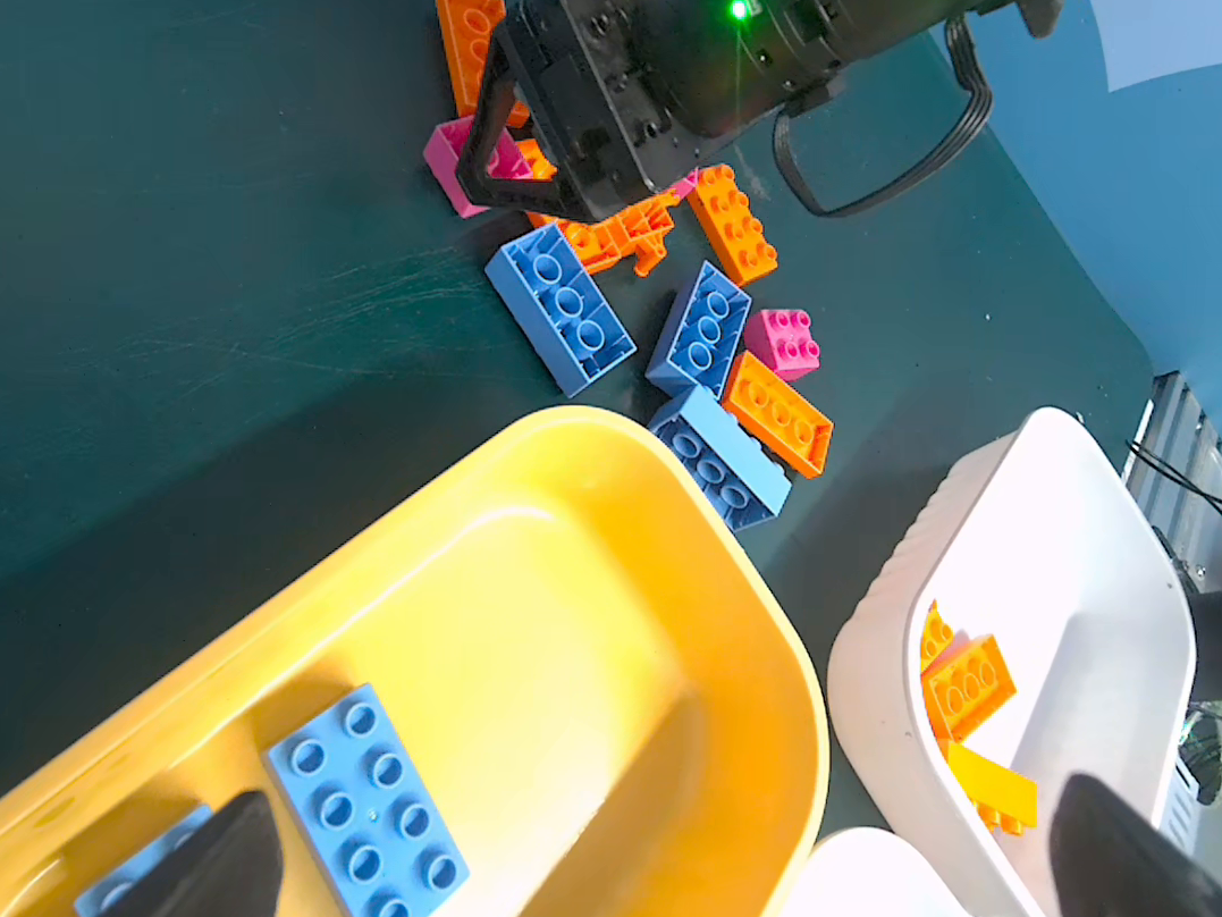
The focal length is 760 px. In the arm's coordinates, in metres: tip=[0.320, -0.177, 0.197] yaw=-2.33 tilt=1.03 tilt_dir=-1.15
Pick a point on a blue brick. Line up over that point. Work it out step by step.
Blue brick: pixel (387, 854)
Going straight down, the gripper lands at: (342, 794)
Offset right in the image ≈ 0.014 m
Offset up in the image ≈ -0.014 m
Image right, in the arm's axes = (cos(yaw), sin(yaw)) = (cos(-2.33), sin(-2.33)) = (-0.688, -0.725)
Image up, in the arm's axes = (-sin(yaw), cos(yaw)) = (0.725, -0.688)
Move = offset right × image right + offset up × image up = 0.014 × (-0.688, -0.725) + (-0.014) × (0.725, -0.688) = (-0.020, -0.001) m
Goal = tip + move = (0.320, -0.177) + (-0.020, -0.001) = (0.300, -0.178) m
Length of the move = √((-0.020)² + (-0.001)²) = 0.02002 m
Lined up to begin with (within 0.02 m)? 0.02002 ≥ 0.02, so no
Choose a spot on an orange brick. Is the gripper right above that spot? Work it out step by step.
Orange brick: pixel (719, 205)
Going straight down, the gripper lands at: (342, 794)
Offset right in the image ≈ 0.149 m
Offset up in the image ≈ 0.257 m
Image right, in the arm's axes = (cos(yaw), sin(yaw)) = (cos(-2.33), sin(-2.33)) = (-0.688, -0.725)
Image up, in the arm's axes = (-sin(yaw), cos(yaw)) = (0.725, -0.688)
Move = offset right × image right + offset up × image up = 0.149 × (-0.688, -0.725) + 0.257 × (0.725, -0.688) = (0.084, -0.285) m
Goal = tip + move = (0.320, -0.177) + (0.084, -0.285) = (0.404, -0.462) m
Length of the move = √(0.084² + (-0.285)²) = 0.297 m
Lined up (within 0.02 m)? 0.297 ≥ 0.02, so no
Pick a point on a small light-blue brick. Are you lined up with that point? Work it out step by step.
Small light-blue brick: pixel (690, 423)
Going straight down, the gripper lands at: (342, 794)
Offset right in the image ≈ 0.118 m
Offset up in the image ≈ 0.128 m
Image right, in the arm's axes = (cos(yaw), sin(yaw)) = (cos(-2.33), sin(-2.33)) = (-0.688, -0.725)
Image up, in the arm's axes = (-sin(yaw), cos(yaw)) = (0.725, -0.688)
Move = offset right × image right + offset up × image up = 0.118 × (-0.688, -0.725) + 0.128 × (0.725, -0.688) = (0.012, -0.174) m
Goal = tip + move = (0.320, -0.177) + (0.012, -0.174) = (0.332, -0.351) m
Length of the move = √(0.012² + (-0.174)²) = 0.174 m
Lined up (within 0.02 m)? 0.174 ≥ 0.02, so no
